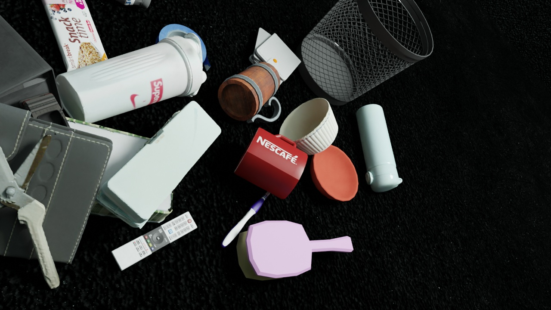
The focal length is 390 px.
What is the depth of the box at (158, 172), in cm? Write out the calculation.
Opposite edges: (210, 117), (114, 213)
True size parallel to the image plane ≈ 18.4 cm
Apparent size = √((210 − 114)² + (213 − 117)²) = 136 px
Depth = focal length × true size / apparent size = 390 × 18.4 / 136 = 52.8 cm
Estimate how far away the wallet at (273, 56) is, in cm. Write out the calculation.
Opposite edges: (258, 33), (300, 62)
True size parallel to the image plane ≈ 11.1 cm
Apparent size = √((300 − 258)² + (62 − 33)²) = 51 px
Depth = focal length × true size / apparent size = 390 × 11.1 / 51 = 84.9 cm
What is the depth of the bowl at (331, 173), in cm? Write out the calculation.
Opposite edges: (333, 145), (333, 199)
True size parallel to the image plane ≈ 11.0 cm
Apparent size = 199 − 145 = 54 px
Depth = focal length × true size / apparent size = 390 × 11.0 / 54 = 79.4 cm
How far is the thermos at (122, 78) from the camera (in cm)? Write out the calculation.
Opposite edges: (60, 98), (202, 60)
True size parallel to the image plane ≈ 22.2 cm
Apparent size = √((202 − 60)² + (98 − 60)²) = 147 px
Depth = focal length × true size / apparent size = 390 × 22.2 / 147 = 58.9 cm
